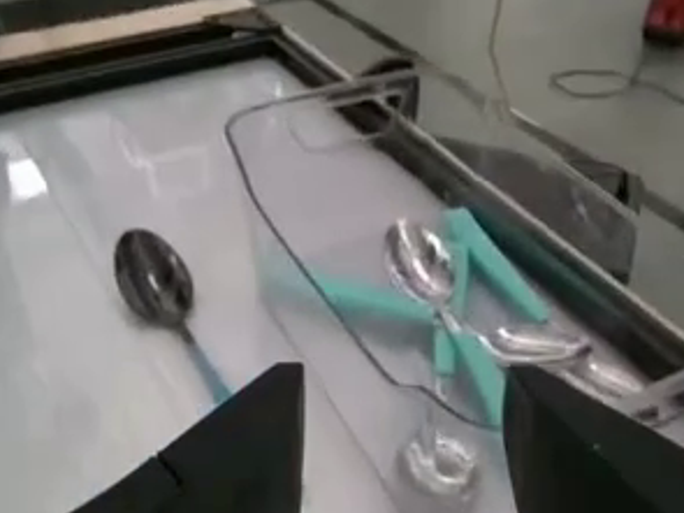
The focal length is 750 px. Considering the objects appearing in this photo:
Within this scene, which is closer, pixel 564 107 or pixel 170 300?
pixel 170 300

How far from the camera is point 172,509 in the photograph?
63 millimetres

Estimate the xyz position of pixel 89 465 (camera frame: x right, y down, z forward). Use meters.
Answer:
(-0.124, 0.102, 0.363)

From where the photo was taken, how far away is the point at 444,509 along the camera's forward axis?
1.120 ft

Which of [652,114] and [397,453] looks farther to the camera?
[652,114]

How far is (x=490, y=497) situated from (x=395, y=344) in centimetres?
12.2

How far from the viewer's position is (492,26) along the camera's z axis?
2.955 meters

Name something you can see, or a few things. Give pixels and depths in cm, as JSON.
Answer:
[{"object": "black-bowled spoon", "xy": [154, 275], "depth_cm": 44.0}]

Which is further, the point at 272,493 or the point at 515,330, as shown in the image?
the point at 515,330

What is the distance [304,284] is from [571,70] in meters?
2.508

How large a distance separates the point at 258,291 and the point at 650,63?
106.44 inches

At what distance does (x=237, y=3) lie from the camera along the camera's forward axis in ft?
2.706

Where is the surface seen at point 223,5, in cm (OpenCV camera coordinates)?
(-12.7, -26.9, 81.0)

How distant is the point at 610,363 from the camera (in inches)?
16.02

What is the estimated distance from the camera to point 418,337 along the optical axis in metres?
0.426

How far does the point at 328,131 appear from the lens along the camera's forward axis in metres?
0.631

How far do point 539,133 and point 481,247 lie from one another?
1.998m

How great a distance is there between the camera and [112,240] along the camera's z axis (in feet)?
1.646
